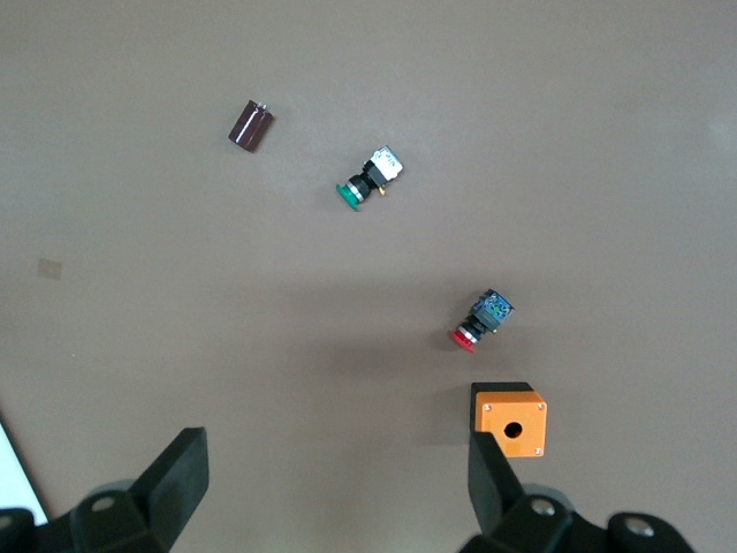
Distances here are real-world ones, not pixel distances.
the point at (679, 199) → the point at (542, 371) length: 272 millimetres
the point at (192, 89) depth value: 527 millimetres
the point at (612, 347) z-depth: 579 millimetres
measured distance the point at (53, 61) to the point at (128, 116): 104 millimetres
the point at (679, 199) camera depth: 546 millimetres
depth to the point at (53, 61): 522 millimetres
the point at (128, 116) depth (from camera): 532 millimetres
